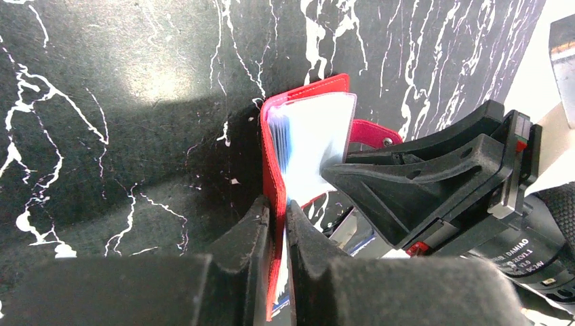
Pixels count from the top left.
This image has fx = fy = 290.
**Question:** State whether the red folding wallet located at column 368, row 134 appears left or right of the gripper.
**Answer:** right

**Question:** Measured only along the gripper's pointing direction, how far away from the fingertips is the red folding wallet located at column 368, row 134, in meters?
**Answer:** 0.097

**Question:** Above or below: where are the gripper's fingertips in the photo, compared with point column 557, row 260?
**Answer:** above

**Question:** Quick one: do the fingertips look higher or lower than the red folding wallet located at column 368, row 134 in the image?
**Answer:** lower

